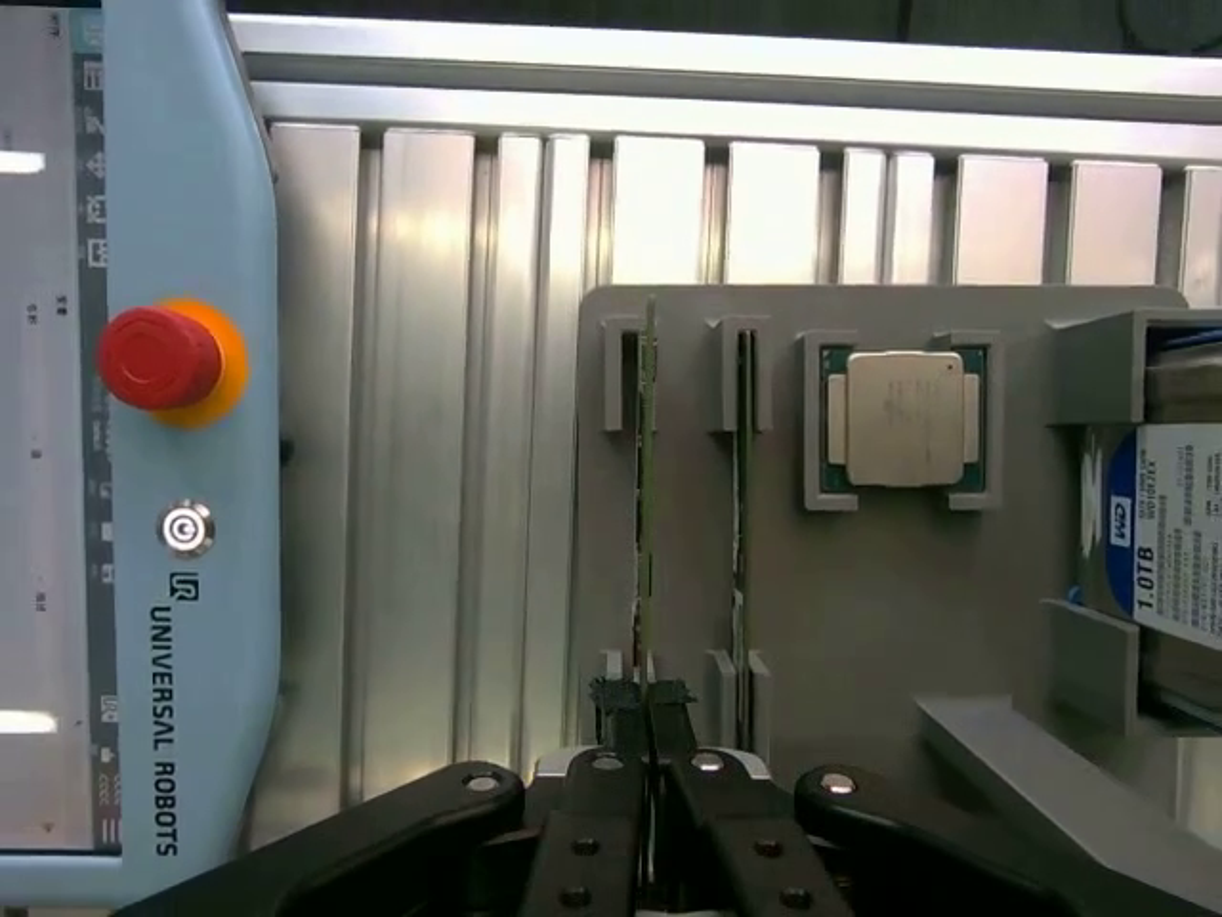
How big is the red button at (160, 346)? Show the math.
Physical size ~ 2.7 cm
Endpoints: (160, 308), (160, 409)
Size in pixels = 409 - 308 = 101 px
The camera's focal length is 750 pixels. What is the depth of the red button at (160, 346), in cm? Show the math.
Depth = focal length * physical size / size in pixels = 750 * 2.7 / 101 = 20.0 cm
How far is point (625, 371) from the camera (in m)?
0.25
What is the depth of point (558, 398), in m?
0.26
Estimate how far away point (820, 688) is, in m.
0.26
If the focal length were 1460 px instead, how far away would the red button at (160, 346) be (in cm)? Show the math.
Depth = focal length * physical size / size in pixels = 1460 * 2.7 / 101 = 39.0 cm
